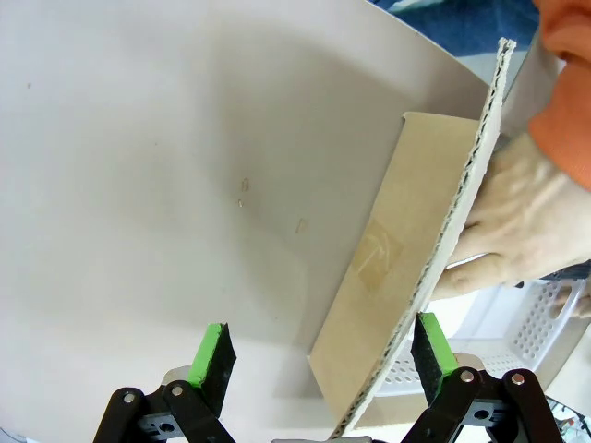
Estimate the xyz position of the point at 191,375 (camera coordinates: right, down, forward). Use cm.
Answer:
(-3.3, 5.1, 10.6)

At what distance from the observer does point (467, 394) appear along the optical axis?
8.2 cm

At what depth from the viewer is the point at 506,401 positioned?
80mm

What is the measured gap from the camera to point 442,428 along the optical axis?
0.072m

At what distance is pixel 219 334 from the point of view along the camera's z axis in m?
0.129

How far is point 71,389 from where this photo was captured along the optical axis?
0.786 feet

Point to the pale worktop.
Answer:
(139, 185)

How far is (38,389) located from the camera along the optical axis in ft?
0.737

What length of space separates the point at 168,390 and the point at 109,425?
0.075 feet

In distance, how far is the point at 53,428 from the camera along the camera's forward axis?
0.238 meters

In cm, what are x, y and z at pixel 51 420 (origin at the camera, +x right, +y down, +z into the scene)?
(-23.8, 19.3, 23.6)

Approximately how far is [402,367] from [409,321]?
16.8 cm

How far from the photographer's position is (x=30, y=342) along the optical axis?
21.5cm
